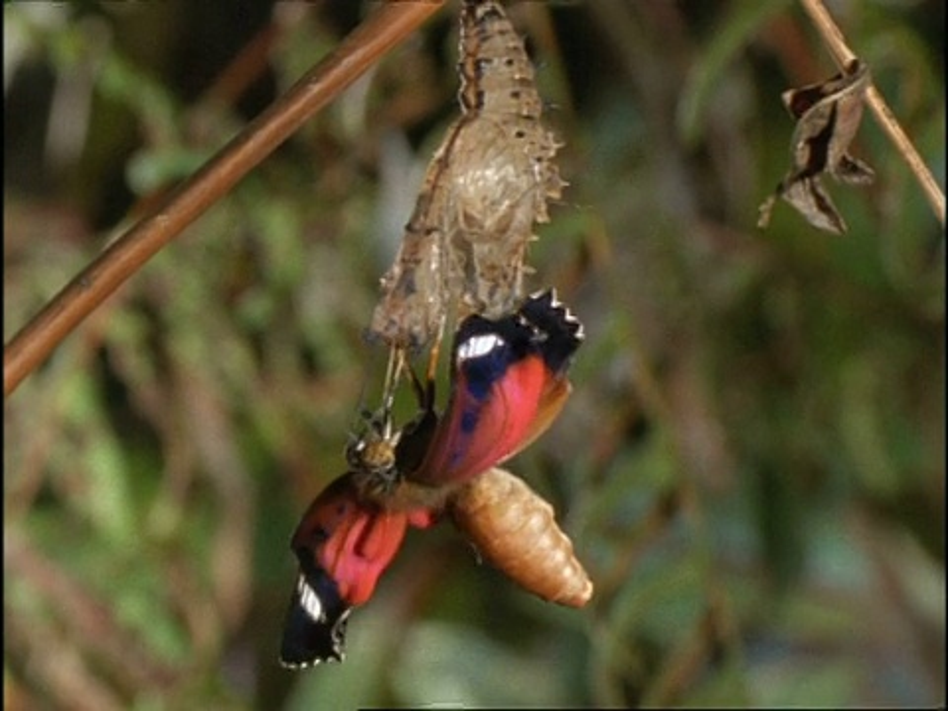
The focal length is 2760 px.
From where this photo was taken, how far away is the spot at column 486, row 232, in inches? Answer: 8.6 inches
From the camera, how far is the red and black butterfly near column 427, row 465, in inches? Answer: 8.5 inches
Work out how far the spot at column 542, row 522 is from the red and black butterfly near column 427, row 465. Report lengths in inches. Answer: 0.4 inches
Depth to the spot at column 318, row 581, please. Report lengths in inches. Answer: 8.4 inches
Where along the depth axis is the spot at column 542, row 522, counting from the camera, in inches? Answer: 8.6 inches
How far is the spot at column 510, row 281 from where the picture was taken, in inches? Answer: 8.5 inches
